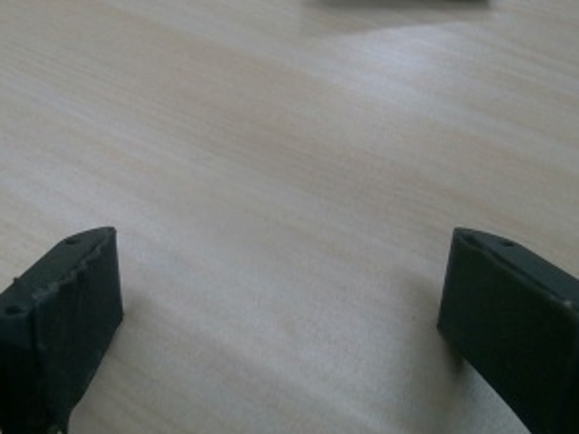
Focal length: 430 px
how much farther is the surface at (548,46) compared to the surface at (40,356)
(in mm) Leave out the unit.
107

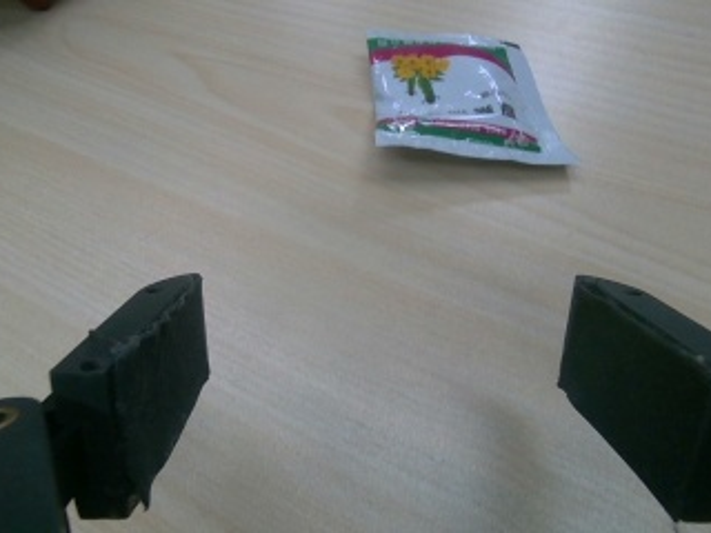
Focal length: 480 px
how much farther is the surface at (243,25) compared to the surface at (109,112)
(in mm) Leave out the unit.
36

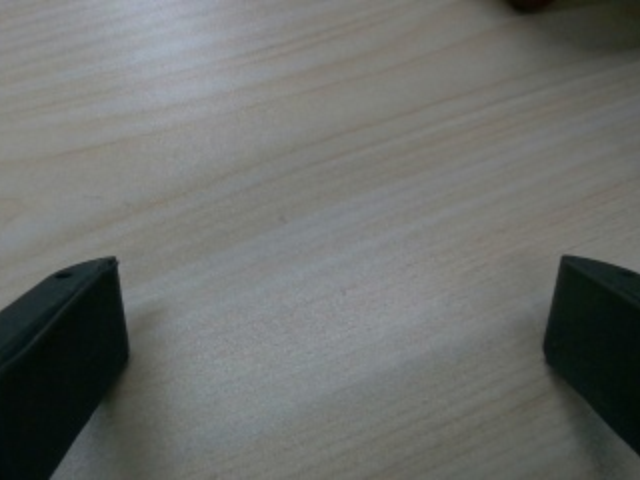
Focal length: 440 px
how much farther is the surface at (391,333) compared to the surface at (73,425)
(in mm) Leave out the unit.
49

